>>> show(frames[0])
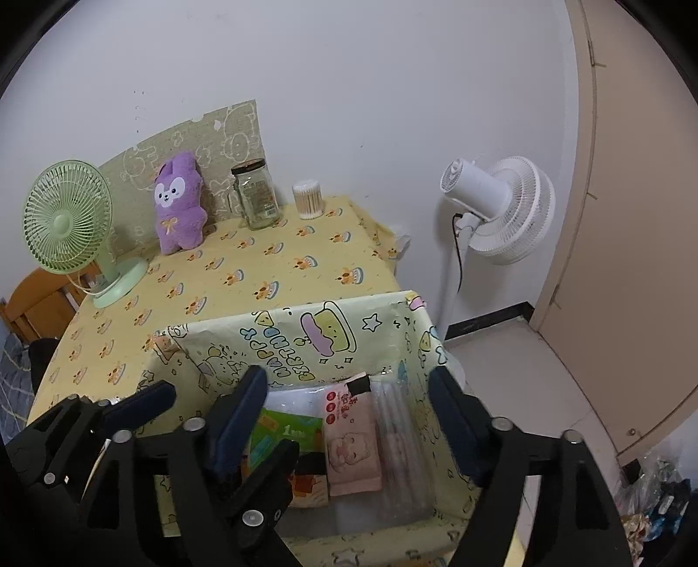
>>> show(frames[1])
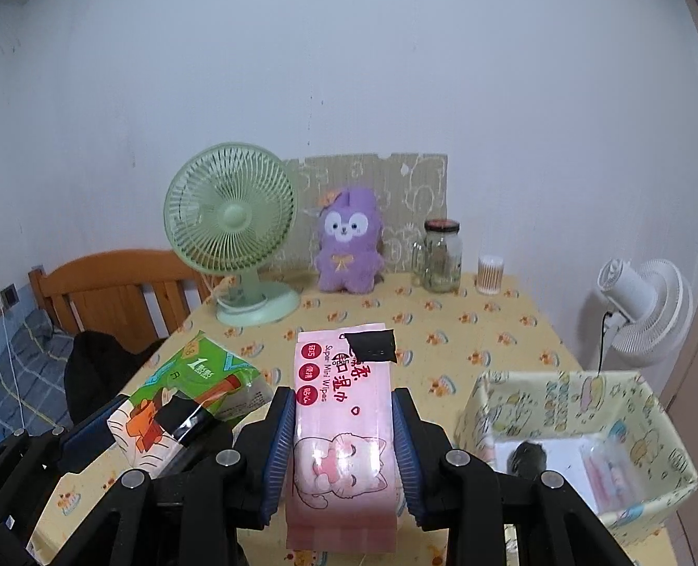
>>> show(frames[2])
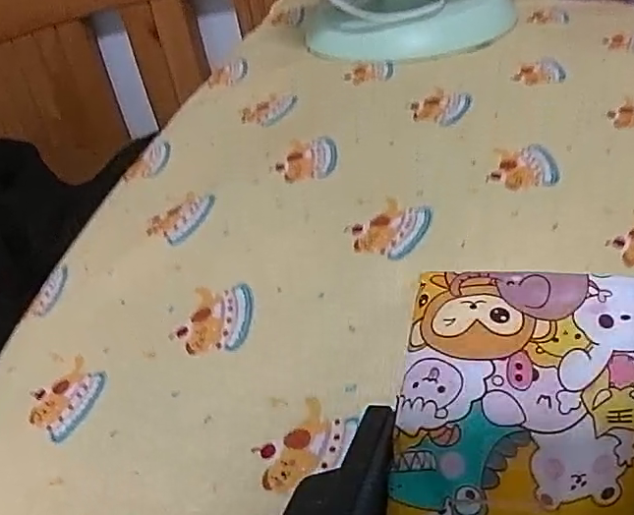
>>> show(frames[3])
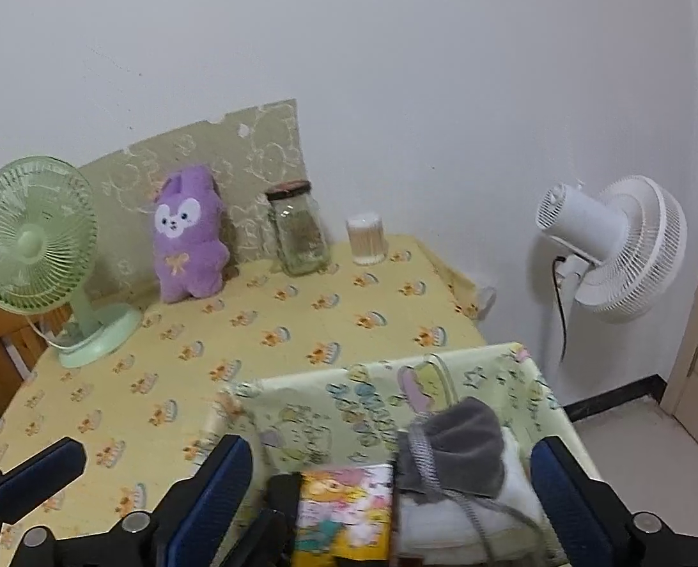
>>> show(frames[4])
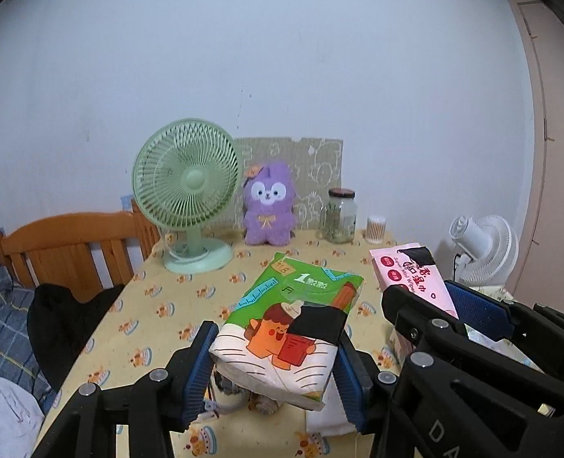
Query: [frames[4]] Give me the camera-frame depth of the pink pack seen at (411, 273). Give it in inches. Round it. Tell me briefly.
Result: Roughly 5 inches.
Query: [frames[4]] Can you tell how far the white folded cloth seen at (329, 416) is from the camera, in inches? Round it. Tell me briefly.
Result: About 8 inches.
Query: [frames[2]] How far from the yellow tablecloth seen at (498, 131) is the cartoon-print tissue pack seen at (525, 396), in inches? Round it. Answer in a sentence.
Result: I'd say 10 inches.
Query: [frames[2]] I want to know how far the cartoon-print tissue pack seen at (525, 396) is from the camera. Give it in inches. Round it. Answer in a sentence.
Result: I'd say 4 inches.
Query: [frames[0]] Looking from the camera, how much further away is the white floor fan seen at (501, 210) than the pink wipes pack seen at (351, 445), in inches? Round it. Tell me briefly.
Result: 14 inches, approximately.
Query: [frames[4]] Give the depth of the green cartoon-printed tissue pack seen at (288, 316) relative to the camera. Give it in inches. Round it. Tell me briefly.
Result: 4 inches or so.
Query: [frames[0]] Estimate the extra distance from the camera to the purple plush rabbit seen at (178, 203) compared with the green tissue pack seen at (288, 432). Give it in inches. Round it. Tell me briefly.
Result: About 12 inches.
